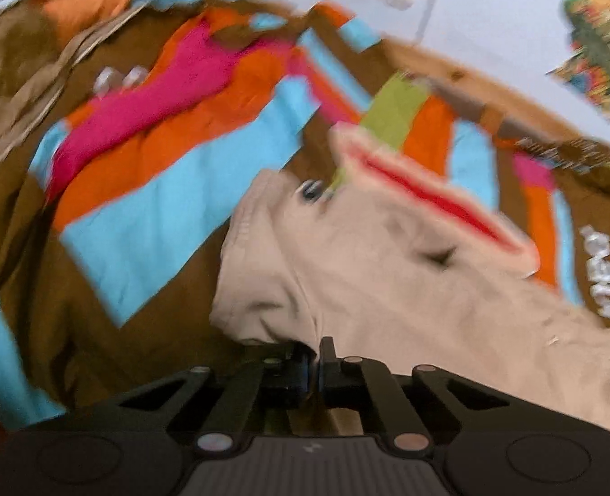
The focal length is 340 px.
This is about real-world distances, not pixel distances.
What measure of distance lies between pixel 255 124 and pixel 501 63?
0.62 m

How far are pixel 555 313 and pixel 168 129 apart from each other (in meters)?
0.40

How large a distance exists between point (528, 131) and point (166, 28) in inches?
28.15

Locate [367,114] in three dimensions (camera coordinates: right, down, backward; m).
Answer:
(0.096, -0.209, -0.488)

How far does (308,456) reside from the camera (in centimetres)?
5.5

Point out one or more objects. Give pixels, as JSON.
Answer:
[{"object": "beige shirt", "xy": [400, 285]}]

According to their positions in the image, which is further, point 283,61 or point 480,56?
point 480,56

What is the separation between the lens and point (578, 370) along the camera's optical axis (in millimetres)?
219

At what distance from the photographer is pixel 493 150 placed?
58.1 centimetres

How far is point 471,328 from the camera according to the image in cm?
23.4

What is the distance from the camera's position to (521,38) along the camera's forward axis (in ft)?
1.73

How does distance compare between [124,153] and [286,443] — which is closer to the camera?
[286,443]

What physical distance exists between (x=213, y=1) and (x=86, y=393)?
1.864 feet

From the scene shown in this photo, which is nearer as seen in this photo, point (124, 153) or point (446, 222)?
point (124, 153)

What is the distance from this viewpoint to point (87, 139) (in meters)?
0.18

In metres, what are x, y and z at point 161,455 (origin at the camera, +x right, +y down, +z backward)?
(-0.028, 0.039, -0.051)

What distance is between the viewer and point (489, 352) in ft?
0.74

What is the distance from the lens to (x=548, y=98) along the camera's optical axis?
57.7 centimetres
